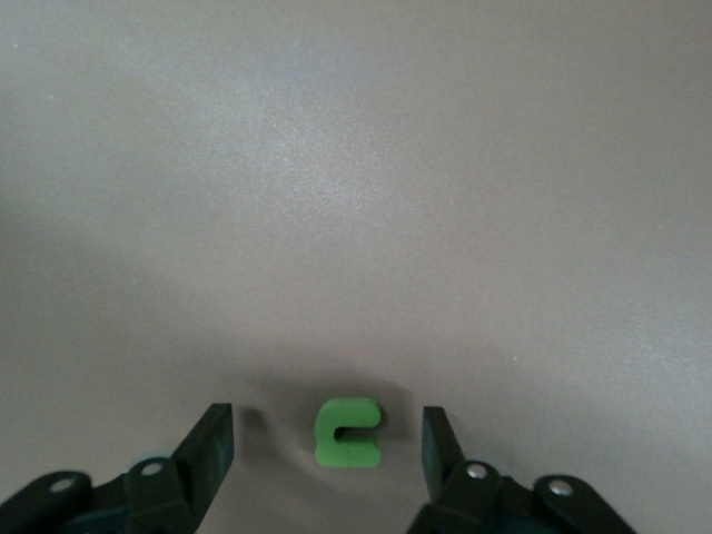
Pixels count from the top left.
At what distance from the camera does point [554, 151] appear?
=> ~0.17 m.
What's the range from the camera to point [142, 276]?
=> ~0.17 m.
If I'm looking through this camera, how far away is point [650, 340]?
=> ~0.16 m.
